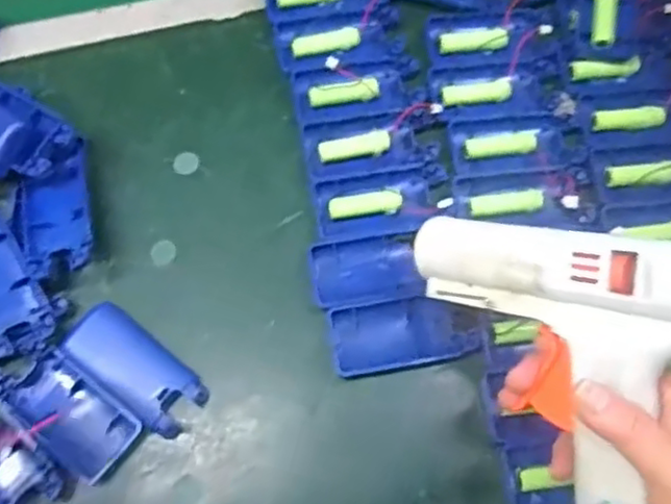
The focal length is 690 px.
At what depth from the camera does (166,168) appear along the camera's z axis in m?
0.498

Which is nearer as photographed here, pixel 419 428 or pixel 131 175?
pixel 419 428

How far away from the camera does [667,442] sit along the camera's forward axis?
1.015ft

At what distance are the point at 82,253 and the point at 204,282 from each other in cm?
8.1

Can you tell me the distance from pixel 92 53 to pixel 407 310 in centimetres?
31.2

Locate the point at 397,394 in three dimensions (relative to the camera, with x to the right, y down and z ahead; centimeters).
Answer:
(4.0, 9.3, 45.0)

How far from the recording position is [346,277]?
46.0 cm

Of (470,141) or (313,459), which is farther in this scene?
(470,141)

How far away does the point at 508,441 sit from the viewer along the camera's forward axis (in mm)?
423

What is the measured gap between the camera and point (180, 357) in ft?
1.480

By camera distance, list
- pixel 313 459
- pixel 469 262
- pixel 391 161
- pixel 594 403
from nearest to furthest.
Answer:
1. pixel 594 403
2. pixel 469 262
3. pixel 313 459
4. pixel 391 161

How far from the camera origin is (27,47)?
531 millimetres

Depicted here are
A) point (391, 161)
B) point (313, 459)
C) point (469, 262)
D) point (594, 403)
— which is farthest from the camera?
point (391, 161)

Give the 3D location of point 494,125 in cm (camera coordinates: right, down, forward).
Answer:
(11.6, -9.2, 50.4)

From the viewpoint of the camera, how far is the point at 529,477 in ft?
1.367

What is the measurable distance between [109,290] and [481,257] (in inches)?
9.77

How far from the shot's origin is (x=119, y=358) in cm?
43.8

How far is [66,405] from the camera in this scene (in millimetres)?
437

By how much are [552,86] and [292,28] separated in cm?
20.2

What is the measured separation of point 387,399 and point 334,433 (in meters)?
0.040

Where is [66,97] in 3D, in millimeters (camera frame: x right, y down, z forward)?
(-199, -115, 511)

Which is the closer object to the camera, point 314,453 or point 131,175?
point 314,453

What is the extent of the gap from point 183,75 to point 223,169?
8.2cm
